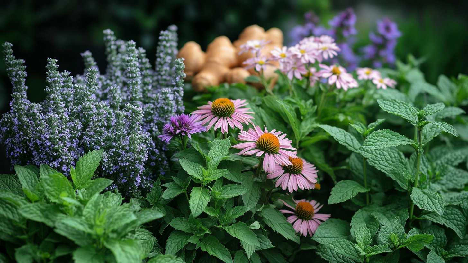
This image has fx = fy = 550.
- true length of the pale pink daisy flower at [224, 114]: 7.3 cm.
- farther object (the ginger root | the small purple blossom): The ginger root.
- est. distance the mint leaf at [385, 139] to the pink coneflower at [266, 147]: 13.5 cm.
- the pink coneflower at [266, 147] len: 6.8 cm.
